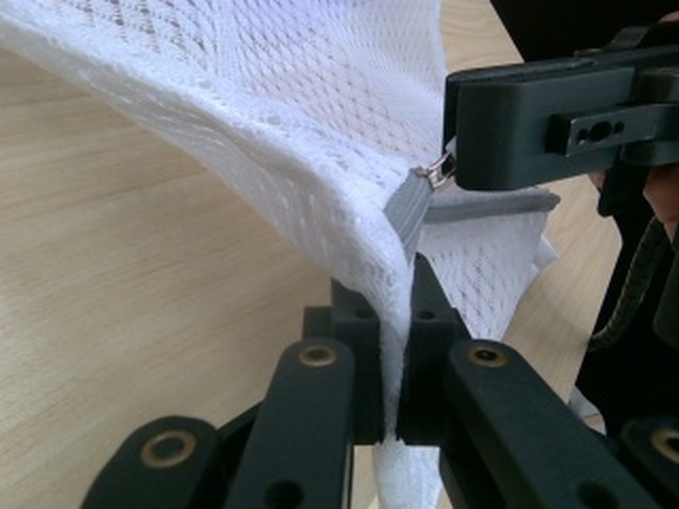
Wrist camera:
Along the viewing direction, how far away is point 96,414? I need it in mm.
110 millimetres

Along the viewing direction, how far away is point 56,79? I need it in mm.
133 millimetres

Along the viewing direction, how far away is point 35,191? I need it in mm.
118 millimetres

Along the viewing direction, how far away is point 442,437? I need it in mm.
78 millimetres

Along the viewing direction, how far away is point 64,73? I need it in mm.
117 millimetres

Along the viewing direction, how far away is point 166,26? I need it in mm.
151 millimetres

